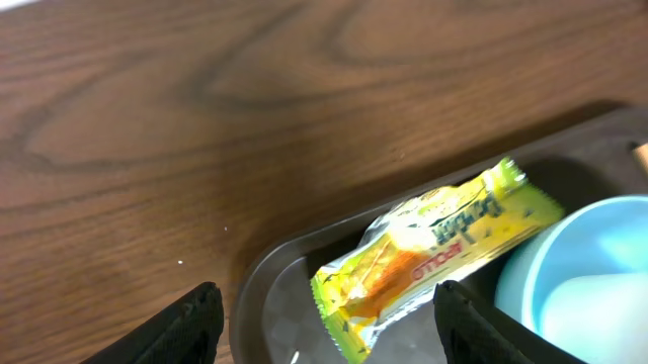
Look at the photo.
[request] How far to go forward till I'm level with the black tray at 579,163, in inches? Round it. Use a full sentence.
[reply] The fingertips would draw level with the black tray at 579,163 after a forward move of 5 inches.
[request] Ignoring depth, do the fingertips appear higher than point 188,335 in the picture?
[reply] Yes.
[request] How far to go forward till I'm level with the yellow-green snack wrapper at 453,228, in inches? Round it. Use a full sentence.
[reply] The fingertips would draw level with the yellow-green snack wrapper at 453,228 after a forward move of 3 inches.
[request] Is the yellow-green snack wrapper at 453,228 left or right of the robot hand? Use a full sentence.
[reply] Horizontally, the yellow-green snack wrapper at 453,228 is offset from the gripper to the right.
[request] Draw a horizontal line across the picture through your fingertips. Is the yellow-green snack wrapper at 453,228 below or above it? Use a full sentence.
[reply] In the picture, the yellow-green snack wrapper at 453,228 is above the fingertips.
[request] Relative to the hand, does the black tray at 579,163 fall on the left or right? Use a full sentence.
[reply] Horizontally, the black tray at 579,163 is offset from the gripper to the right.
